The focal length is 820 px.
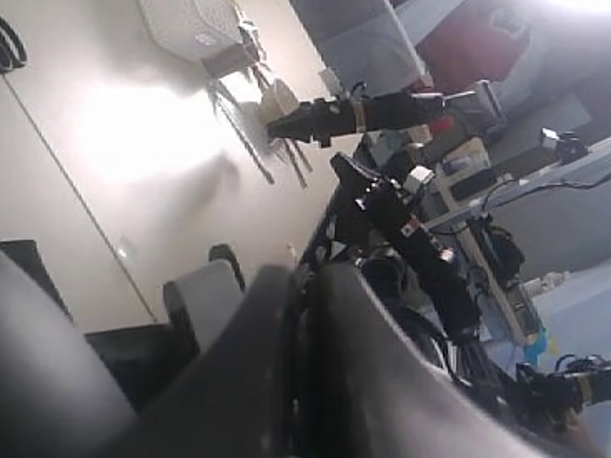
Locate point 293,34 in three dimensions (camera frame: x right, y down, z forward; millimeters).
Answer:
(-31, -504, 2085)

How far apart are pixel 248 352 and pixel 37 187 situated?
31.18 inches

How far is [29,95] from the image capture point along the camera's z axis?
89.4cm

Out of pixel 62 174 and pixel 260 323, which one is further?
pixel 62 174

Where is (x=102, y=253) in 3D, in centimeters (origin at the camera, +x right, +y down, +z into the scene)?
(-21.6, 2.6, 88.5)

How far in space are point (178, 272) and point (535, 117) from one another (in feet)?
14.819

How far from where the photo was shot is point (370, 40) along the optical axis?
2875 mm

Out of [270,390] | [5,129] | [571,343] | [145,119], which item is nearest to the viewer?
[270,390]

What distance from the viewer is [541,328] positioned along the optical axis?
311.3 cm

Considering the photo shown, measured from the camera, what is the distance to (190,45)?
1.292 meters

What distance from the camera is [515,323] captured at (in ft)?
10.098

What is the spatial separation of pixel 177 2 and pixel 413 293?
573mm

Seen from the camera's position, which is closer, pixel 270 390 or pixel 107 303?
pixel 270 390

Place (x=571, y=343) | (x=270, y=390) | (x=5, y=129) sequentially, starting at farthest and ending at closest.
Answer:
(x=571, y=343) > (x=5, y=129) > (x=270, y=390)

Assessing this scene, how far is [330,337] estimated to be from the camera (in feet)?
0.340

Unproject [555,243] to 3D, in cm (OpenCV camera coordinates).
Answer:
(119.4, 7.0, 393.0)

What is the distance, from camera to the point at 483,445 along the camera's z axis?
0.241 ft

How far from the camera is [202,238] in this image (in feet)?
3.592

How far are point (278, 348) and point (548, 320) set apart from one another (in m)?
3.377

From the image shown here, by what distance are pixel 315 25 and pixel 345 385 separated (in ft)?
9.292

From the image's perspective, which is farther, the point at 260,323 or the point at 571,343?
the point at 571,343

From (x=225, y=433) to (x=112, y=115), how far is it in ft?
3.274

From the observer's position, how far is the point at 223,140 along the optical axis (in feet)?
4.300
